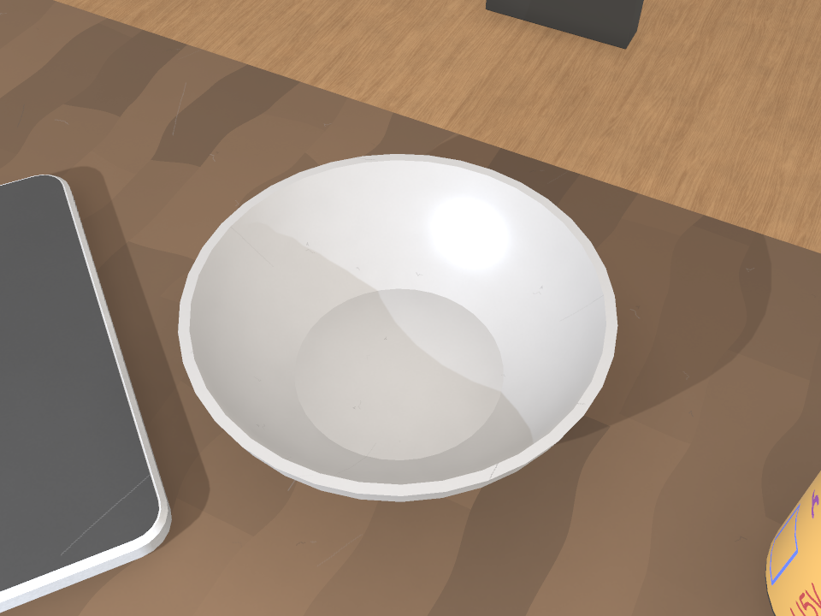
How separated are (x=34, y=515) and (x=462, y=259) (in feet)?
0.475

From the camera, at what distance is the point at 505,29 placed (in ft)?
6.134

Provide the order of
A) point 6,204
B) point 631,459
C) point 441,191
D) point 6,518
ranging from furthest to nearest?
1. point 6,204
2. point 441,191
3. point 631,459
4. point 6,518

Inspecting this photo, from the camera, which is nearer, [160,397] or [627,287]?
[160,397]

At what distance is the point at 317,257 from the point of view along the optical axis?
29.0 cm

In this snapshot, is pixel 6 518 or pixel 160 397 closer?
pixel 6 518

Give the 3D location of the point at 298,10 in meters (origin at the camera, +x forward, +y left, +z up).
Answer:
(1.911, 0.235, 0.622)

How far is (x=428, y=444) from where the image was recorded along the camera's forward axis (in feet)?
0.848

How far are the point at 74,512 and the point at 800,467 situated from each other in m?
0.200

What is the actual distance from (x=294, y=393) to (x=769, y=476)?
137 millimetres

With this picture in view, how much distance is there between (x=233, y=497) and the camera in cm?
25.2

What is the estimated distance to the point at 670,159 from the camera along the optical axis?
1621 millimetres

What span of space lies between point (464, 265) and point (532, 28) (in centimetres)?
169.2

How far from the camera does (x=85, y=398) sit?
263mm

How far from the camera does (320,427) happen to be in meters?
0.262

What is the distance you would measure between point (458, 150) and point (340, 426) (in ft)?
0.425

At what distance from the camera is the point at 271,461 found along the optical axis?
218mm

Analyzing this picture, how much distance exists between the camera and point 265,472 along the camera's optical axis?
25.7cm

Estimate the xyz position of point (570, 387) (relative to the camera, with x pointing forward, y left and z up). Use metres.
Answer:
(0.248, -0.043, -0.021)

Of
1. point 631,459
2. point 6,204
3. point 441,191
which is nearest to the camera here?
point 631,459

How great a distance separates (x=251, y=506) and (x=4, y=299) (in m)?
0.107

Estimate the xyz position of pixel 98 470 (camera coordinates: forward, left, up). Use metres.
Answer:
(0.249, 0.085, -0.044)
